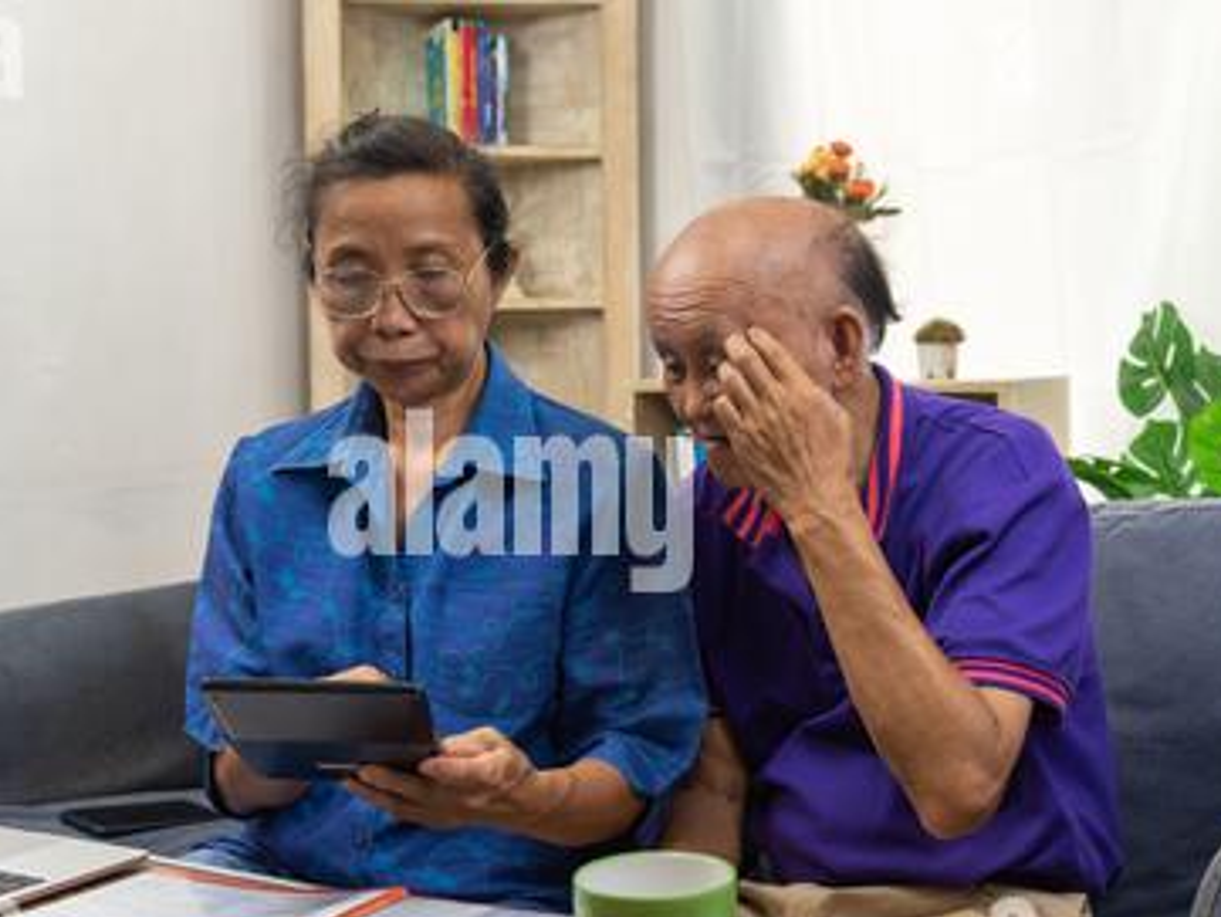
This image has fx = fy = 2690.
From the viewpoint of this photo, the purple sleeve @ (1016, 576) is 204cm away.
